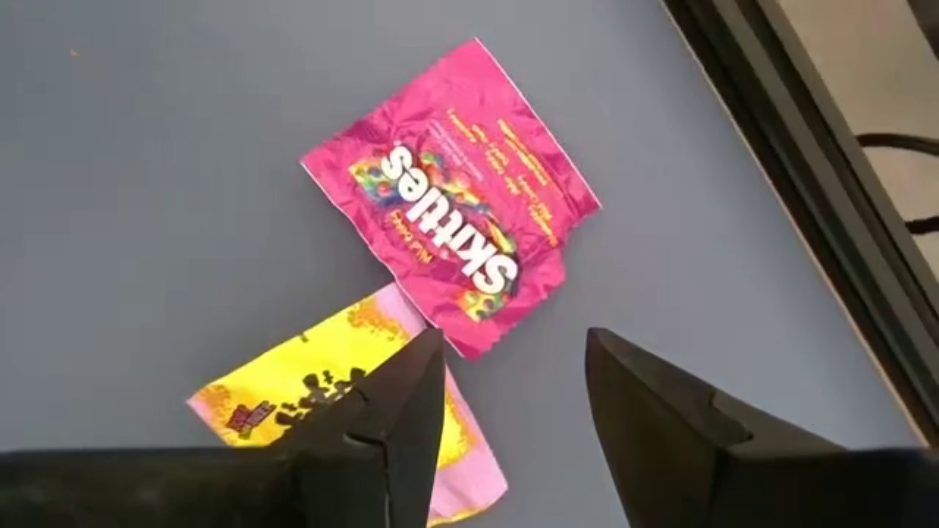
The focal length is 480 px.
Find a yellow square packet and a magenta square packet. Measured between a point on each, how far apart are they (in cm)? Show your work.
Yellow square packet: at (304, 373), depth ≈ 14.9 cm
Magenta square packet: at (448, 175), depth ≈ 15.6 cm
Difference across the image ≈ 7.8 cm
Depth difference = 15.6 - 14.9 = 0.7 cm
Straight-line distance = sqrt(difference across the image^2 + depth difference^2) = sqrt(7.8^2 + 0.7^2) = 7.8 cm
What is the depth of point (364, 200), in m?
0.153
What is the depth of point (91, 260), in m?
0.151
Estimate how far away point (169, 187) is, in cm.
15.3
